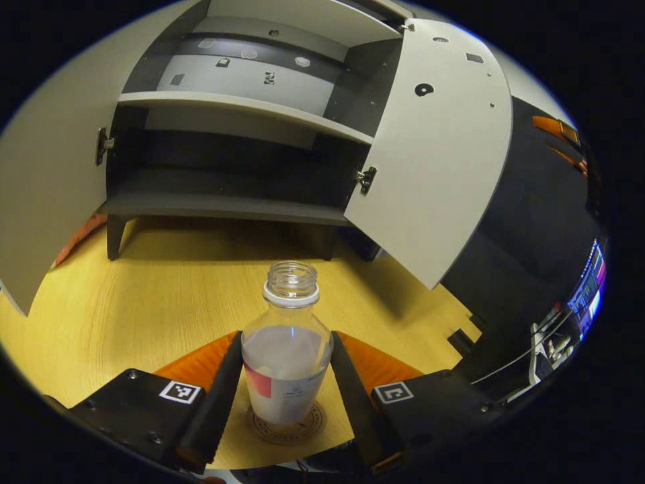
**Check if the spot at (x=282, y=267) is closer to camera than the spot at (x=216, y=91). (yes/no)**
yes

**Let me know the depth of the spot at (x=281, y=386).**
approx. 0.100 m

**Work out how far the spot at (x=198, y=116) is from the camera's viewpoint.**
approx. 0.389 m

